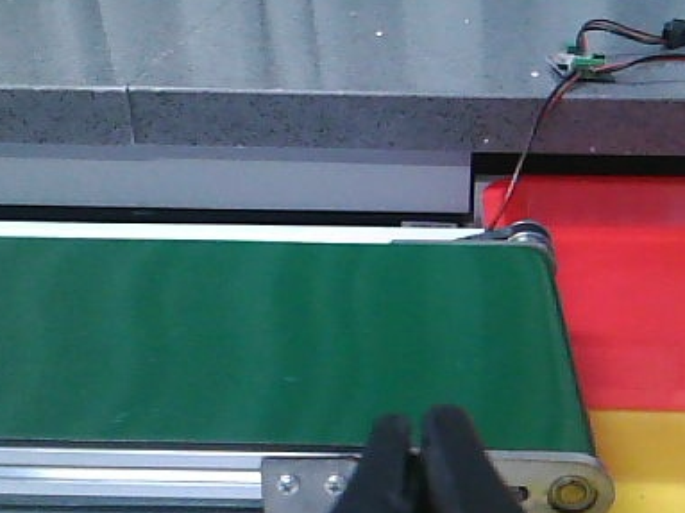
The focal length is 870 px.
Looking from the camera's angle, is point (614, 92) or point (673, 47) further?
point (673, 47)

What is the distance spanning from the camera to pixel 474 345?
34.6cm

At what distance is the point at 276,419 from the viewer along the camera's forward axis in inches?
12.26

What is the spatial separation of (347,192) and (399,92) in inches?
3.30

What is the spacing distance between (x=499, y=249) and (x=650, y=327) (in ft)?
0.386

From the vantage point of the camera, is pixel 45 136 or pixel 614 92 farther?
pixel 45 136

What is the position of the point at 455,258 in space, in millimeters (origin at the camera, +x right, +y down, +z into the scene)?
(53, 1, 412)

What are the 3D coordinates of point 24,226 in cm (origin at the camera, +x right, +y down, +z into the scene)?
(-21.7, -2.1, 62.8)

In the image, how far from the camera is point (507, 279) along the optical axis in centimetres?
39.1

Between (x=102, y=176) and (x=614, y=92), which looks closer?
(x=614, y=92)

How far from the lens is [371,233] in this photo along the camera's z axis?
1.983ft

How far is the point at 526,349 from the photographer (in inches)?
13.45

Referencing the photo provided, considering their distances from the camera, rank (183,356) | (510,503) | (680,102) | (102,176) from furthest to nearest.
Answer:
(102,176), (680,102), (183,356), (510,503)

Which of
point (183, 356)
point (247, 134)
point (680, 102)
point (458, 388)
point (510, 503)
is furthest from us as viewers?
point (247, 134)

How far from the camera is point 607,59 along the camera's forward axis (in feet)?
1.922

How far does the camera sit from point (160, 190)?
625mm

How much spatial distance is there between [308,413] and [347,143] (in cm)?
29.3

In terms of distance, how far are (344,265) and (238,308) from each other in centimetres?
5.7

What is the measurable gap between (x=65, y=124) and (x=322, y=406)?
35.6cm

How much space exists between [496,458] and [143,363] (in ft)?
0.464

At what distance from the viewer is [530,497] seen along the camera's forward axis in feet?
0.944

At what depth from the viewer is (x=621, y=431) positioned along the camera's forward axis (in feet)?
1.195

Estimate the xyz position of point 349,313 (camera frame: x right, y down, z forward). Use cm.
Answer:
(0.3, 2.4, 37.1)
